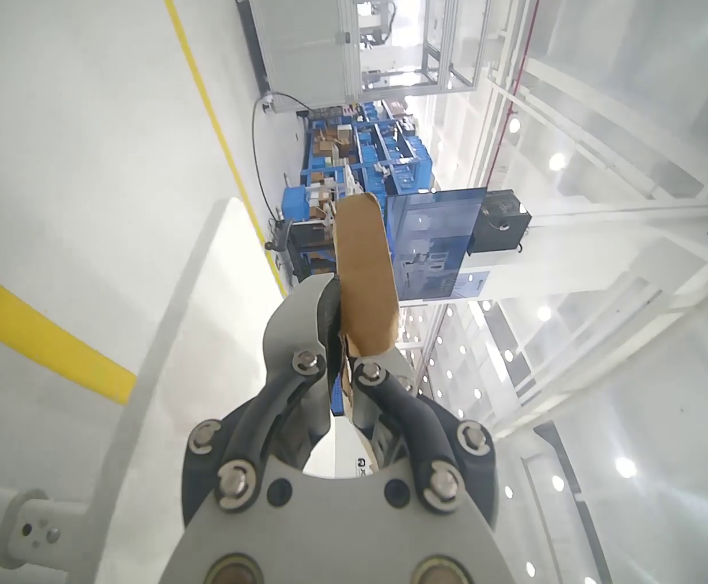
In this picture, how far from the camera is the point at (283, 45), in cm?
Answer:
About 226.5 cm.
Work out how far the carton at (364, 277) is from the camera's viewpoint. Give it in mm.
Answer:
About 127 mm.
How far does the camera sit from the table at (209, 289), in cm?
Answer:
About 20.5 cm.
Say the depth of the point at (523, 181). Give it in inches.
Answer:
About 205.5 in.
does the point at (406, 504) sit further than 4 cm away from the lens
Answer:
Yes.
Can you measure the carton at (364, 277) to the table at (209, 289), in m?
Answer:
About 0.140 m.
